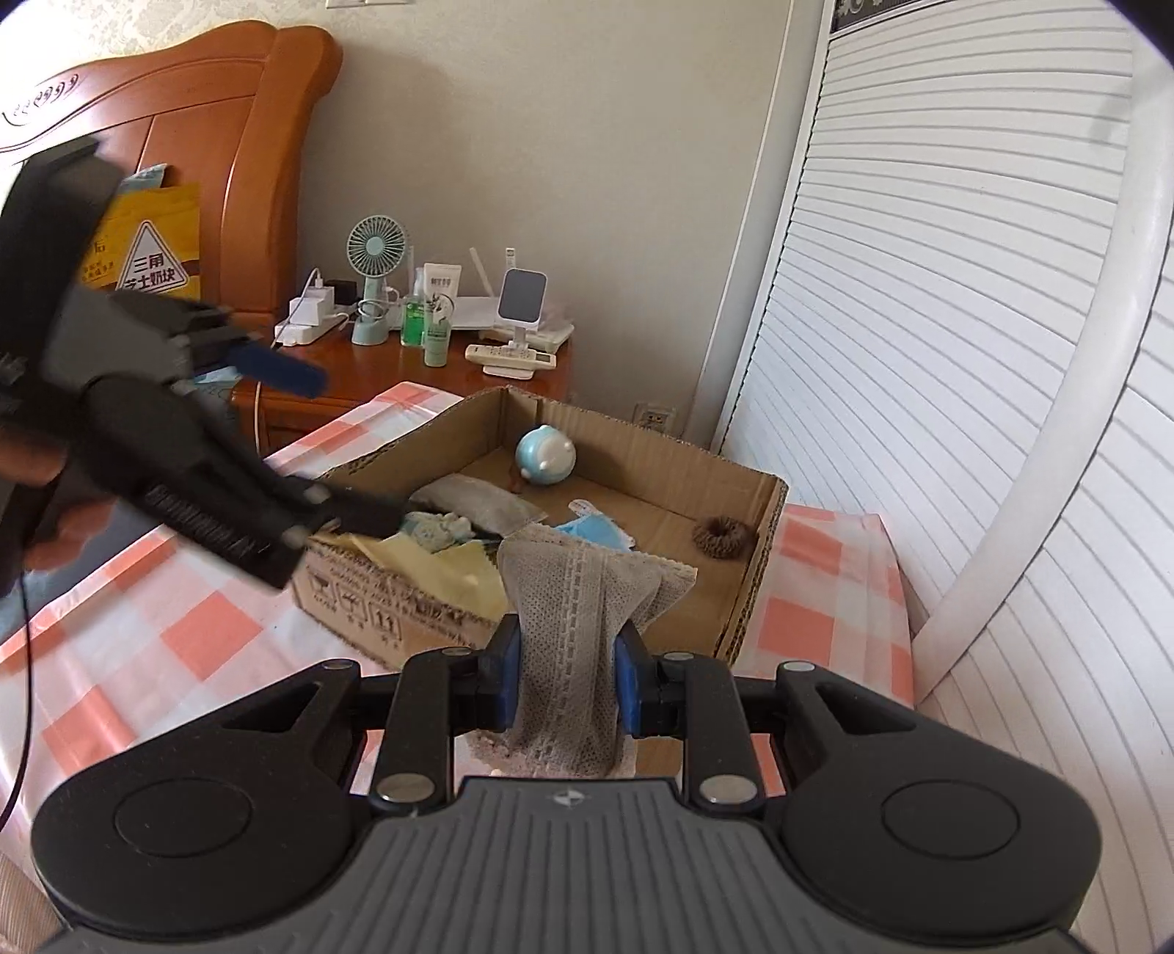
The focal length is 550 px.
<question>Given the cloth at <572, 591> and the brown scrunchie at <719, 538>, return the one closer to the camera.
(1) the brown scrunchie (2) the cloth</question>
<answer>2</answer>
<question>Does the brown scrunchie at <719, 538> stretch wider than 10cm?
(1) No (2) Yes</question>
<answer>1</answer>
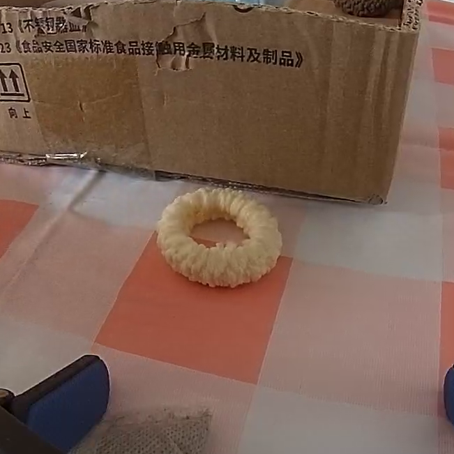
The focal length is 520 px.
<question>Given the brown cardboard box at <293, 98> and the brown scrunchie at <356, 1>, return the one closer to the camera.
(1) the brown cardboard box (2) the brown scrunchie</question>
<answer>1</answer>
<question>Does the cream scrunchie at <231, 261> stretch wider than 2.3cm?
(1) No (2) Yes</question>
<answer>2</answer>
